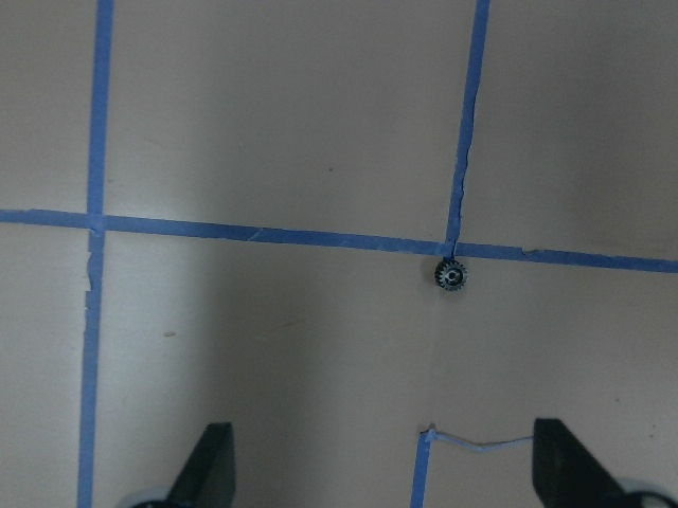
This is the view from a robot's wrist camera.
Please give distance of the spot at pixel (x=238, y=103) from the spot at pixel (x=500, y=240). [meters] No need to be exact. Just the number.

0.21

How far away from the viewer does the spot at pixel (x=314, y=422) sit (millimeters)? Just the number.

362

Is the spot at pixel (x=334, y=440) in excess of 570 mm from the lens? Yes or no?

no

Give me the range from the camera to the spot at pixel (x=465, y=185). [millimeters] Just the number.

353

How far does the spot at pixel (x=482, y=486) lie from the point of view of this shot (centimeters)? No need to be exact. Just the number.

39

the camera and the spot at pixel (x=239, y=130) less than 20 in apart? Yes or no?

yes

